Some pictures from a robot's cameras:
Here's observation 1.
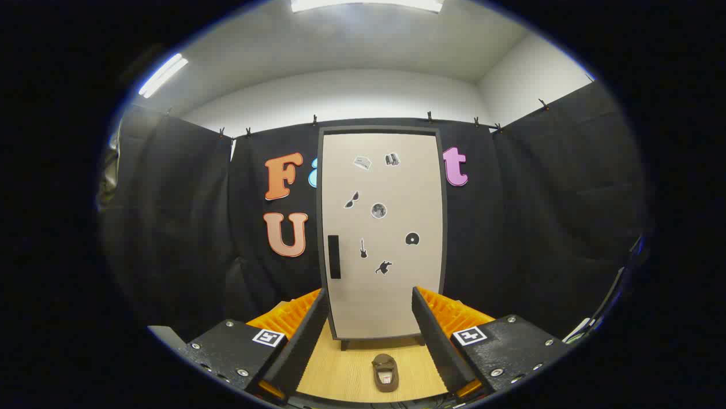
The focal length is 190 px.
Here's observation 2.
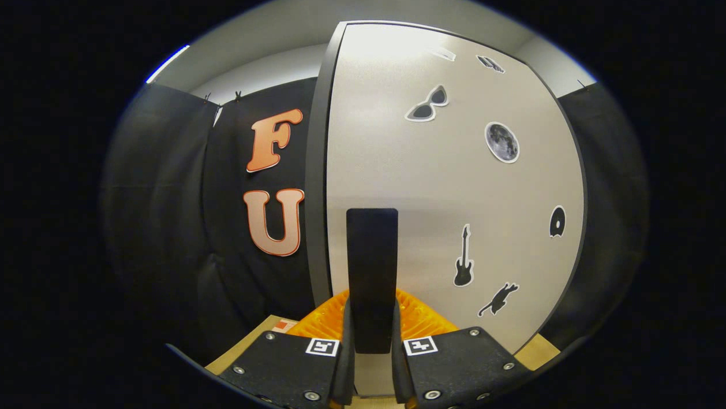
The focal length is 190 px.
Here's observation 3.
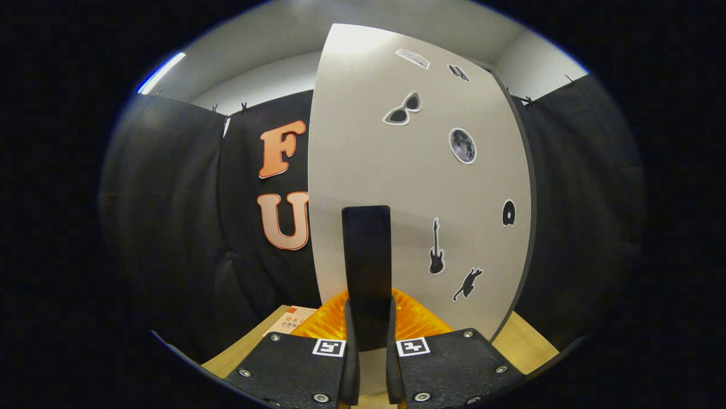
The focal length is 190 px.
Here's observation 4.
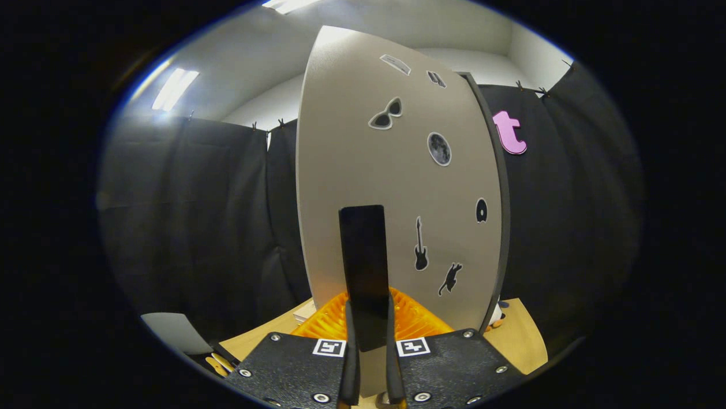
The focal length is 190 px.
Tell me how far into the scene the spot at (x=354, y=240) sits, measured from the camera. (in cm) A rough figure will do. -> 13 cm.
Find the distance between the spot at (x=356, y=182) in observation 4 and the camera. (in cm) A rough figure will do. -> 15 cm.
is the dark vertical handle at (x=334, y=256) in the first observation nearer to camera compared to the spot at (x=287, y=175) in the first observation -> Yes.
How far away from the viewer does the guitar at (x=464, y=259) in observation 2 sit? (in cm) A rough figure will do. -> 14 cm.
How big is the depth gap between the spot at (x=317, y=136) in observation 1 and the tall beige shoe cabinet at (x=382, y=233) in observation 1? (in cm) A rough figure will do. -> 61 cm.
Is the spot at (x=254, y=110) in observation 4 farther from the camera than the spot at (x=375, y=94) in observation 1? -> Yes.
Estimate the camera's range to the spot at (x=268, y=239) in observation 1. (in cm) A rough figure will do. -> 104 cm.
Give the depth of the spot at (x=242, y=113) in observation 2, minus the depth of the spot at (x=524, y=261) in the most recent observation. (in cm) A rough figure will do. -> 18 cm.
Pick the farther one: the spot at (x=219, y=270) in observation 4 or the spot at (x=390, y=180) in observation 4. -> The spot at (x=219, y=270) in observation 4.
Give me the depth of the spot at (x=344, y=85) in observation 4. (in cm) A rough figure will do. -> 15 cm.
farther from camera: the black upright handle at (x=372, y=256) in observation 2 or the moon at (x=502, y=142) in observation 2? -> The moon.
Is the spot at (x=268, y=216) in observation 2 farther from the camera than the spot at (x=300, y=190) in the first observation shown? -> No.
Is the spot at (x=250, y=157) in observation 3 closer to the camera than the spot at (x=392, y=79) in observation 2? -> No.
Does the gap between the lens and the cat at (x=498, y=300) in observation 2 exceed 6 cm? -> Yes.
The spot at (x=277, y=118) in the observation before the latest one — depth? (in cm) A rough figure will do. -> 83 cm.
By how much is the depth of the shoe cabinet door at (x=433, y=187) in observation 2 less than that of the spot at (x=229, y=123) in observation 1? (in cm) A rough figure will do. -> 107 cm.
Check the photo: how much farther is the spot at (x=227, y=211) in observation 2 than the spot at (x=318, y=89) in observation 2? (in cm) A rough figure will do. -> 56 cm.
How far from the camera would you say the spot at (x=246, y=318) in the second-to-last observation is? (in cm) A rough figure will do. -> 73 cm.
